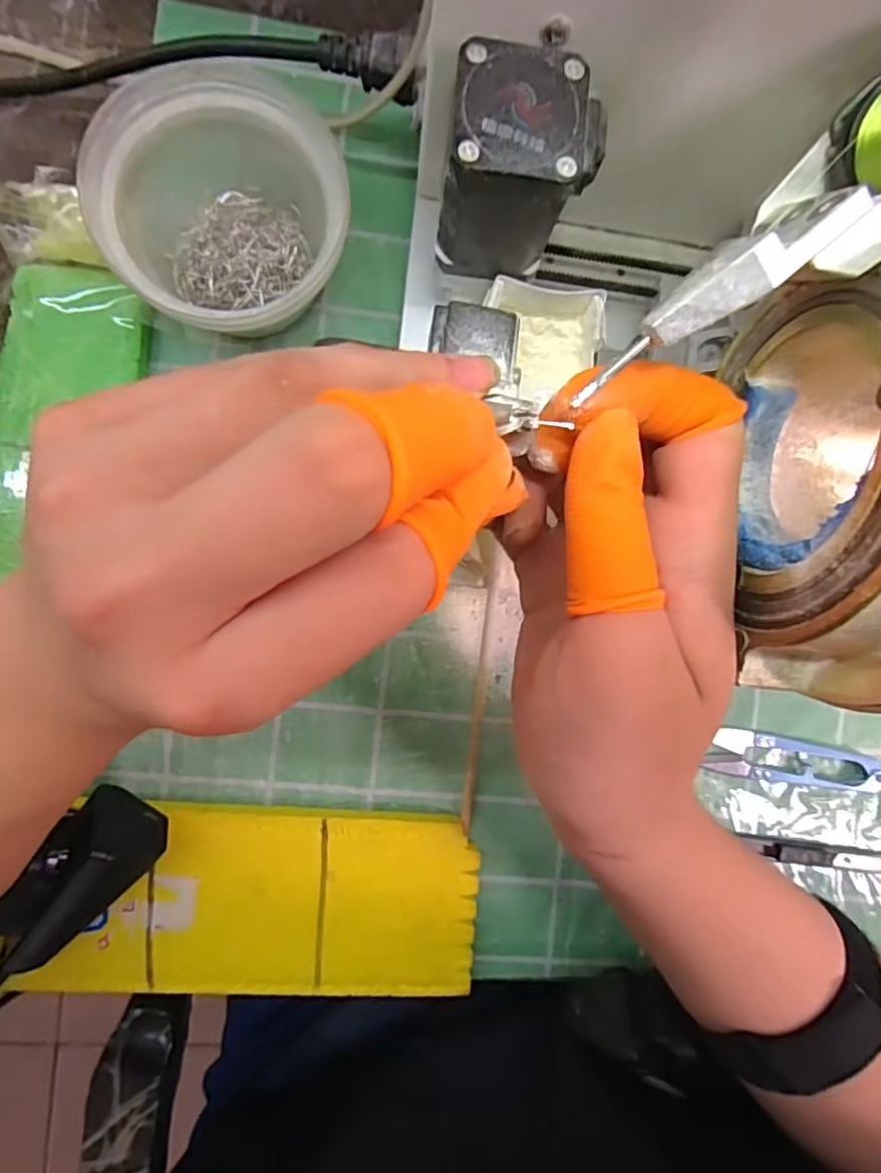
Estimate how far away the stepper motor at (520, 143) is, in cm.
20.6
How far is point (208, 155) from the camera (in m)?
0.22
